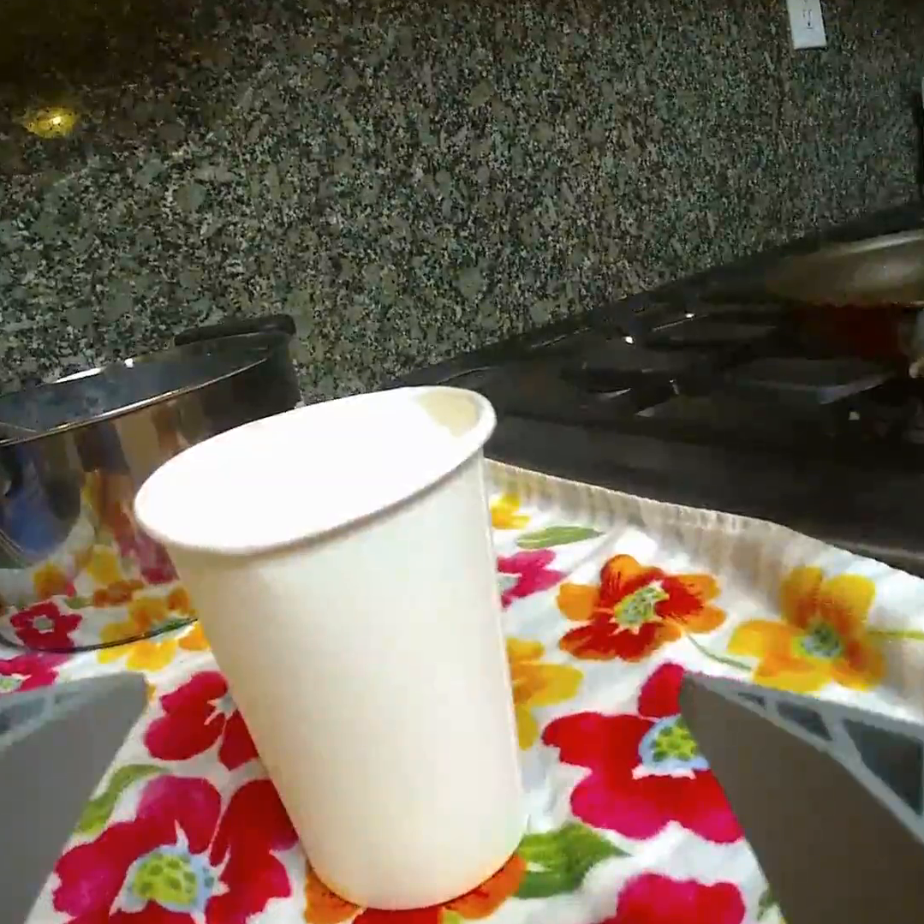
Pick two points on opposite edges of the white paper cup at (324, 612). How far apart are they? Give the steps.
Actual size ≈ 12.3 cm
Endpoints: (309, 405), (347, 898)
Apparent size = √((347 - 309)² + (898 - 405)²) = 494 px
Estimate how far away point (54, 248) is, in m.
0.57
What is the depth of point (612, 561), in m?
0.33
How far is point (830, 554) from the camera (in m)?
0.26
